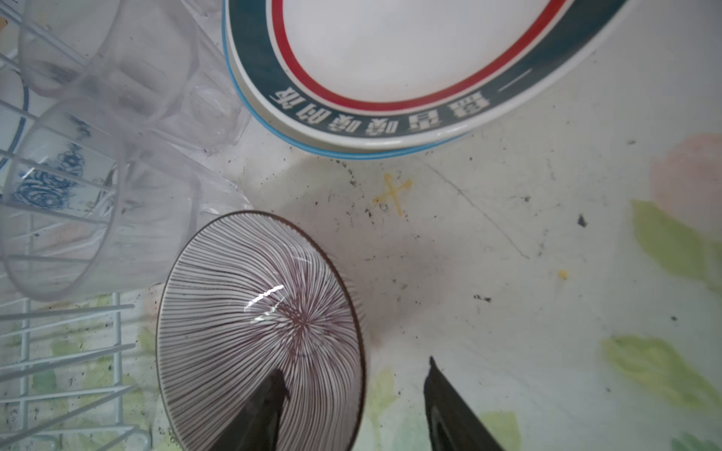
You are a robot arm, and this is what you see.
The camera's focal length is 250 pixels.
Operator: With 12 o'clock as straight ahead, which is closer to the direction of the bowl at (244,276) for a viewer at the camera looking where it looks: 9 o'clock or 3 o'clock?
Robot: 9 o'clock.
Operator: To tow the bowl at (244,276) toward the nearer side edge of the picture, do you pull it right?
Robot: No.
